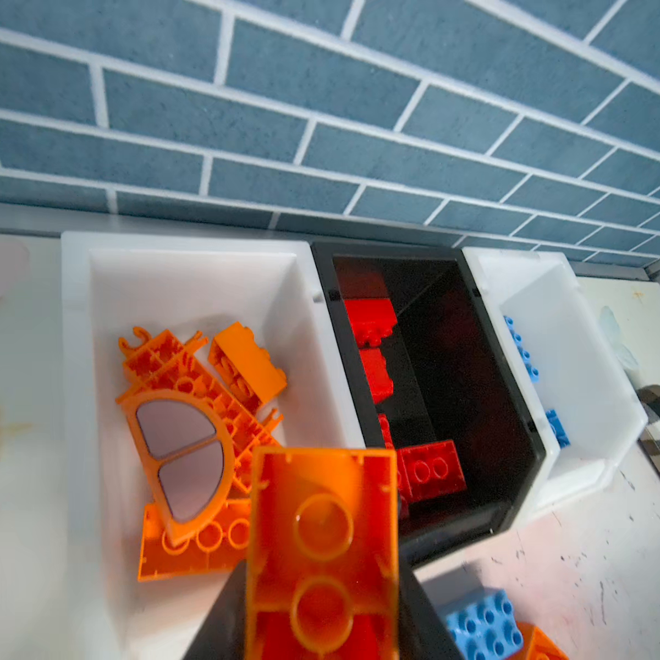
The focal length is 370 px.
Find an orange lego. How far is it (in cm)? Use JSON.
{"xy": [322, 553], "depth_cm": 7.6}
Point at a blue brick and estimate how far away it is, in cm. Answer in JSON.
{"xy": [278, 67], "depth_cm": 21.2}
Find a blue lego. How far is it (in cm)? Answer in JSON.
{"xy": [480, 617], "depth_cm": 23.1}
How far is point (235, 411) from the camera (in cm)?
22.5
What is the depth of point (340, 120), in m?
0.249
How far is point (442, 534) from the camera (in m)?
0.218
